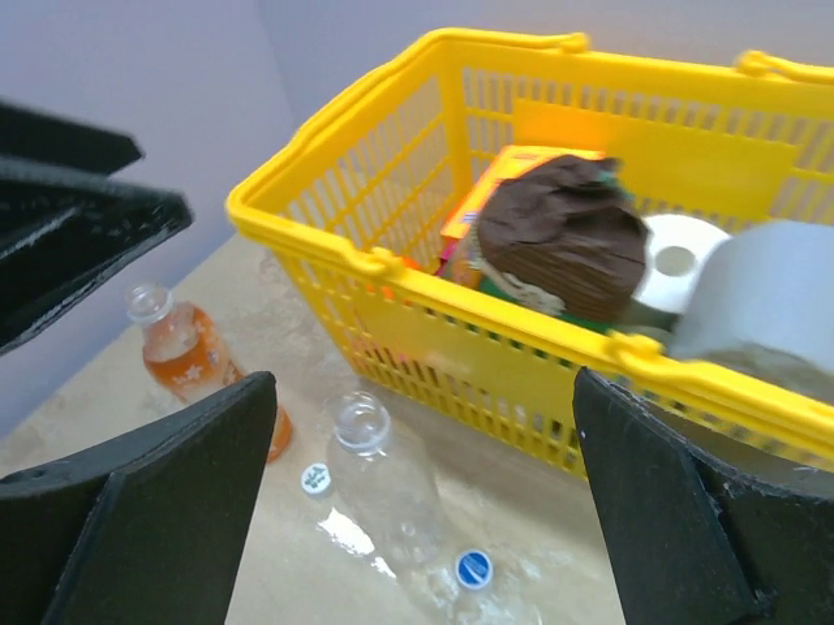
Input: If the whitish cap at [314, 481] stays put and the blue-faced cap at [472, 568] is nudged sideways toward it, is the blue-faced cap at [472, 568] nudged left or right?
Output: left
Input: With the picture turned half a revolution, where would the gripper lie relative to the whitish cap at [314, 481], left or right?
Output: left
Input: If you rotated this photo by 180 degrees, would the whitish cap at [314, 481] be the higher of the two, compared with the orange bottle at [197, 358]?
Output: yes
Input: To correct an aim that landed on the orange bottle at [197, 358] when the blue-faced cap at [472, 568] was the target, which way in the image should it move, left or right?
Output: right
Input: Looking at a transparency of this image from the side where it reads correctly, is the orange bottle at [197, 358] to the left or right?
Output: left
